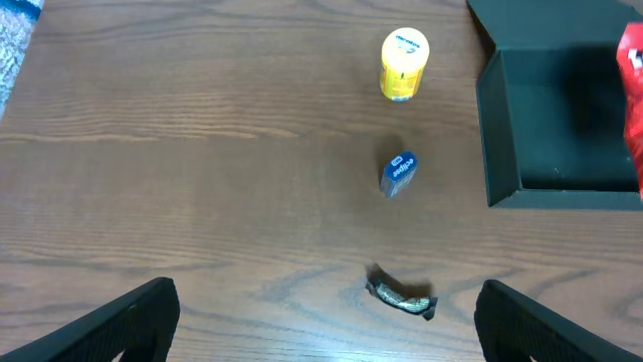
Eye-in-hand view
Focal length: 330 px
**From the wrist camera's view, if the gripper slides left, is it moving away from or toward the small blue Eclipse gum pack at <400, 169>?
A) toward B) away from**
B)

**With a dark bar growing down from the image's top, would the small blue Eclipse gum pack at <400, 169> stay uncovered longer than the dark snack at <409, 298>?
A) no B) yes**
A)

